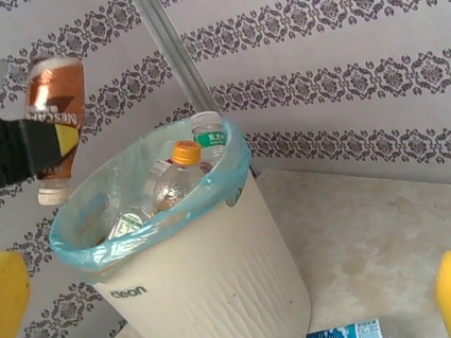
* **the bin @ (209, 291) height off gripper centerline, wrist view:** Down: 30.6 centimetres
* **the bin @ (209, 291) along-axis offset from the fingertips:** 26.2 centimetres
* **end effector to the brown bottle @ (54, 101) axial:** 34.7 centimetres
* **gripper lateral delta to the bin @ (209, 291):** Left: 2.3 centimetres
